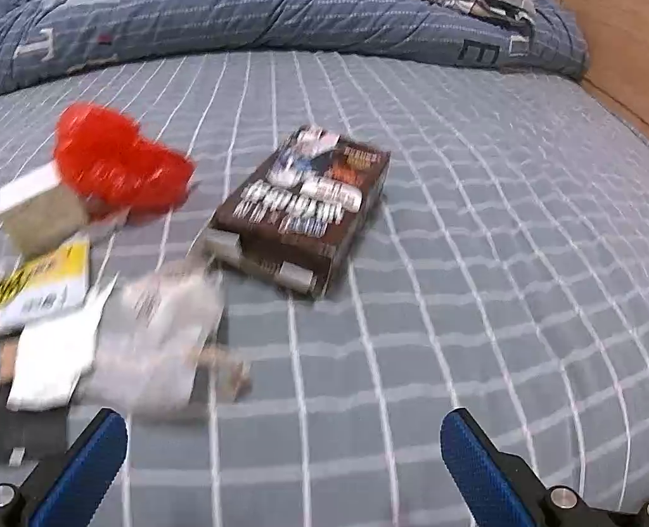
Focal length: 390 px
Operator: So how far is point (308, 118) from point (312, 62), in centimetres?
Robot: 34.4 centimetres
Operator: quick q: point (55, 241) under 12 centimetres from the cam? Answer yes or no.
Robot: No
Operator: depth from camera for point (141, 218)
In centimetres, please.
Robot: 32.3 centimetres
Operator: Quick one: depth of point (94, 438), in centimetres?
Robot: 8.1 centimetres
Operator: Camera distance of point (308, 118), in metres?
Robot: 0.509 metres
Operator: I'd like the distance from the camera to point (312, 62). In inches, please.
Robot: 30.0 inches
